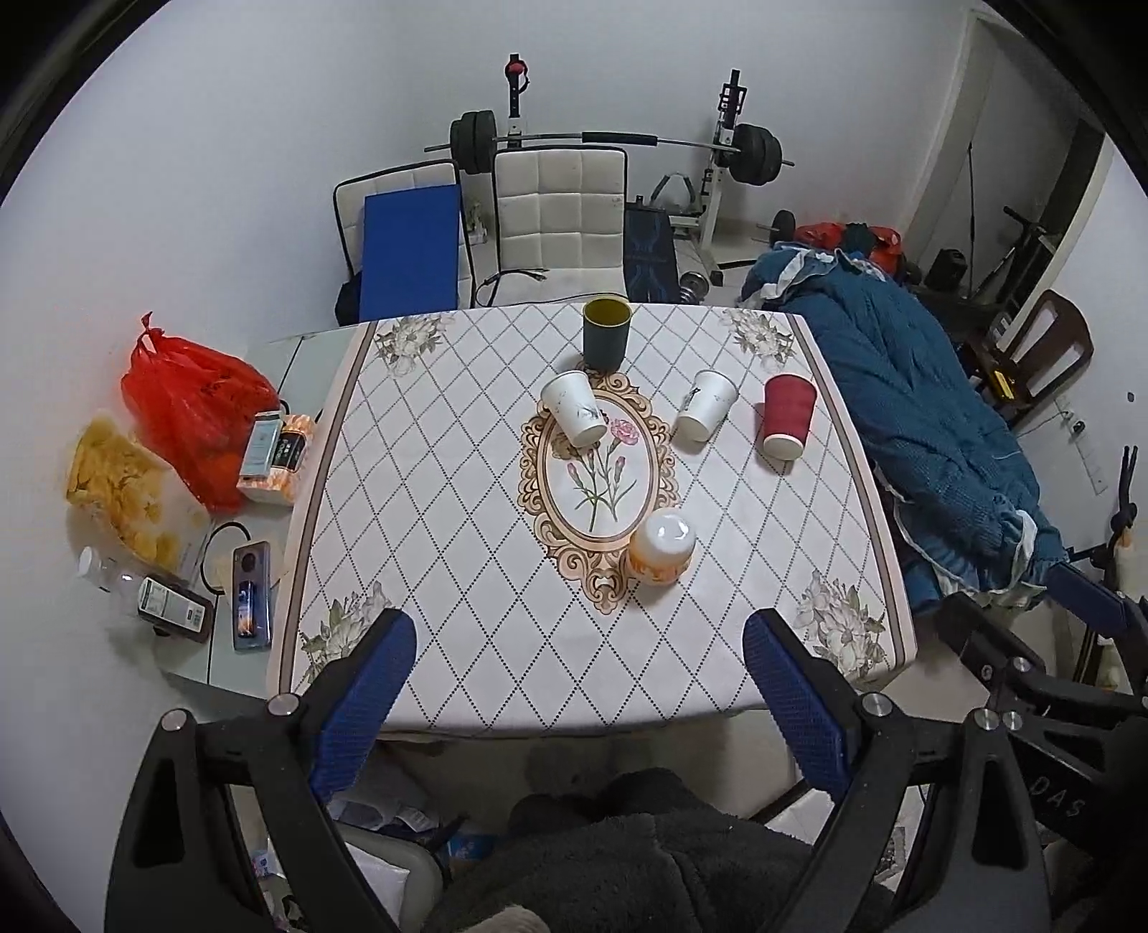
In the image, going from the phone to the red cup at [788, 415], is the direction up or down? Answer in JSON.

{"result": "up"}

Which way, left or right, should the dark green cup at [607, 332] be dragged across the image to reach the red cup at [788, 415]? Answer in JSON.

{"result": "right"}

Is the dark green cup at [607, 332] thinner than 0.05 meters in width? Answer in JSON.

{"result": false}

